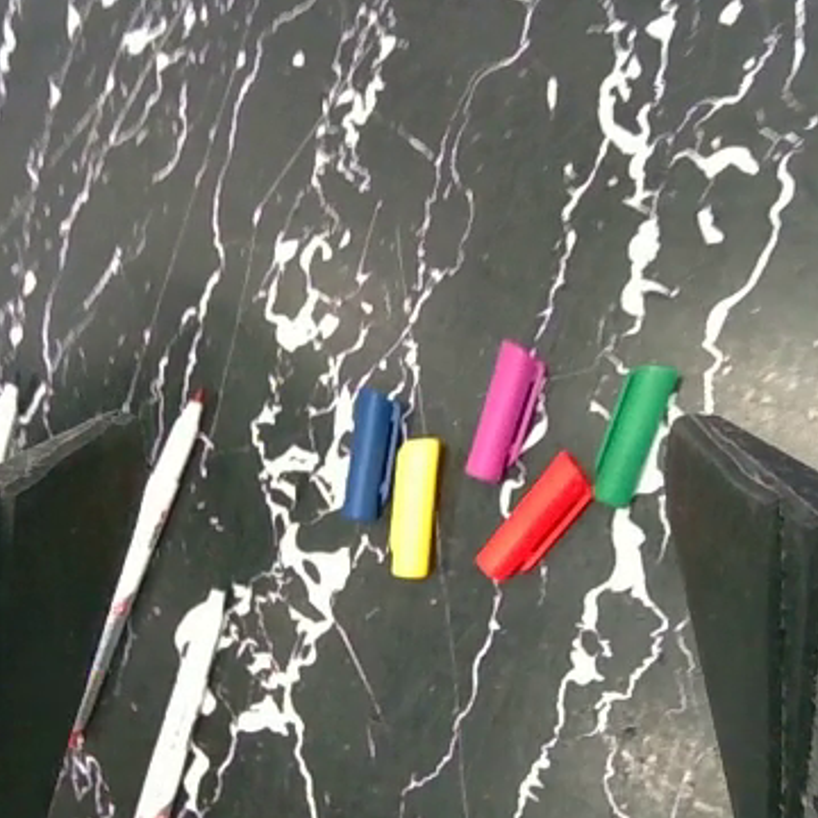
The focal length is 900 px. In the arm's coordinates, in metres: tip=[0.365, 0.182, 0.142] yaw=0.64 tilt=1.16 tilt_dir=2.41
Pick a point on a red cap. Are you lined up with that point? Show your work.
Red cap: at (553, 503)
Spot straight below the gripper: (584, 474)
Offset right in the image: about -0.010 m
Offset up in the image: about -0.008 m
Image right, in the arm's axes = (cos(yaw), sin(yaw)) = (cos(0.64), sin(0.64)) = (0.802, 0.597)
Image up, in the arm's axes = (-sin(yaw), cos(yaw)) = (-0.597, 0.802)
Move = offset right * image right + offset up * image up = -0.010 * (0.802, 0.597) + (-0.008) * (-0.597, 0.802) = (-0.003, -0.012) m
Target = tip + move = (0.365, 0.182) + (-0.003, -0.012) = (0.362, 0.170) m
Length of the move = sqrt((-0.003)^2 + (-0.012)^2) = 0.012 m
Lined up (within 0.02 m)? 0.012 < 0.02, so yes
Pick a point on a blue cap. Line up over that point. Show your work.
Blue cap: at (376, 412)
Spot straight below the gripper: (584, 474)
Offset right in the image: about -0.067 m
Offset up in the image: about 0.021 m
Image right, in the arm's axes = (cos(yaw), sin(yaw)) = (cos(0.64), sin(0.64)) = (0.802, 0.597)
Image up, in the arm's axes = (-sin(yaw), cos(yaw)) = (-0.597, 0.802)
Move = offset right * image right + offset up * image up = -0.067 * (0.802, 0.597) + 0.021 * (-0.597, 0.802) = (-0.066, -0.023) m
Target = tip + move = (0.365, 0.182) + (-0.066, -0.023) = (0.299, 0.159) m
Length of the move = sqrt((-0.066)^2 + (-0.023)^2) = 0.070 m
Already lined up (within 0.02 m)? 0.070 >= 0.02, so no
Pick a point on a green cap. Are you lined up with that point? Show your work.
Green cap: at (648, 387)
Spot straight below the gripper: (584, 474)
Offset right in the image: about 0.020 m
Offset up in the image: about 0.023 m
Image right, in the arm's axes = (cos(yaw), sin(yaw)) = (cos(0.64), sin(0.64)) = (0.802, 0.597)
Image up, in the arm's axes = (-sin(yaw), cos(yaw)) = (-0.597, 0.802)
Move = offset right * image right + offset up * image up = 0.020 * (0.802, 0.597) + 0.023 * (-0.597, 0.802) = (0.002, 0.030) m
Target = tip + move = (0.365, 0.182) + (0.002, 0.030) = (0.367, 0.212) m
Length of the move = sqrt(0.002^2 + 0.030^2) = 0.030 m
Lined up (within 0.02 m)? 0.030 >= 0.02, so no
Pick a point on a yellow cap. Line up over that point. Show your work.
Yellow cap: at (416, 466)
Spot straight below the gripper: (584, 474)
Offset right in the image: about -0.052 m
Offset up in the image: about 0.004 m
Image right, in the arm's axes = (cos(yaw), sin(yaw)) = (cos(0.64), sin(0.64)) = (0.802, 0.597)
Image up, in the arm's axes = (-sin(yaw), cos(yaw)) = (-0.597, 0.802)
Move = offset right * image right + offset up * image up = -0.052 * (0.802, 0.597) + 0.004 * (-0.597, 0.802) = (-0.044, -0.028) m
Target = tip + move = (0.365, 0.182) + (-0.044, -0.028) = (0.321, 0.154) m
Length of the move = sqrt((-0.044)^2 + (-0.028)^2) = 0.052 m
Already lined up (within 0.02 m)? 0.052 >= 0.02, so no
